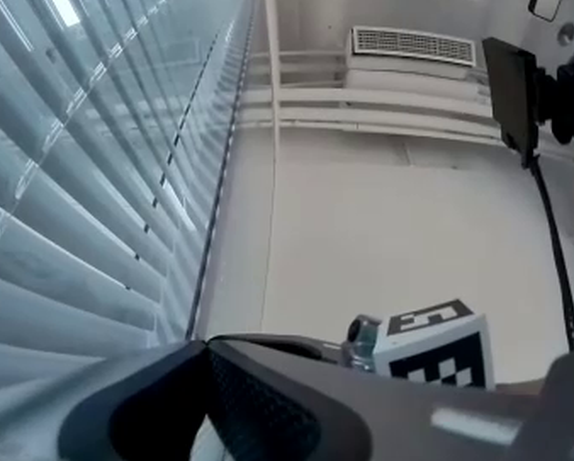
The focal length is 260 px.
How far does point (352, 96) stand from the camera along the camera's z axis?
1.578 metres

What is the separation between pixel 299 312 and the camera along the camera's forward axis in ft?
4.579

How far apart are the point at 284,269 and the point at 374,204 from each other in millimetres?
784

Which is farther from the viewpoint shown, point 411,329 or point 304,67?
point 304,67

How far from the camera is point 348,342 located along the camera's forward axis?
0.647ft

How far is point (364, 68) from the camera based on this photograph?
1561mm

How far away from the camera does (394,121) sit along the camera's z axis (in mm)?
1724

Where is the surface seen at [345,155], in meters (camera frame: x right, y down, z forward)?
(0.456, -0.550, 1.961)

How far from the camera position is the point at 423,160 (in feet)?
6.870

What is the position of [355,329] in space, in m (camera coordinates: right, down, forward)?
(0.053, 0.072, 0.195)

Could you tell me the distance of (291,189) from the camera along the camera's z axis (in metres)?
1.732

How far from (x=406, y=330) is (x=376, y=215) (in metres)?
1.697

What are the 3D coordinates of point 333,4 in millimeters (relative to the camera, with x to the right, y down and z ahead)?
(449, -1551, 1499)

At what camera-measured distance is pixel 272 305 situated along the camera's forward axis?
1.379 meters

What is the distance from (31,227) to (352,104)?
6.195 feet

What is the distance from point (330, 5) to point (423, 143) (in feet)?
4.396

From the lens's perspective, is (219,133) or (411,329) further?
(219,133)

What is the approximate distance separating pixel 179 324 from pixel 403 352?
151 mm

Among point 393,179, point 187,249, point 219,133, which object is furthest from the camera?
point 393,179

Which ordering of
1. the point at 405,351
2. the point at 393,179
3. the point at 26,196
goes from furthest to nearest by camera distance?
1. the point at 393,179
2. the point at 405,351
3. the point at 26,196

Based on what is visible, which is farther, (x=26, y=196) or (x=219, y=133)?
(x=219, y=133)

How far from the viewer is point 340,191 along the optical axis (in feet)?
5.888

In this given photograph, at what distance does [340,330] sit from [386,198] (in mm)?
950
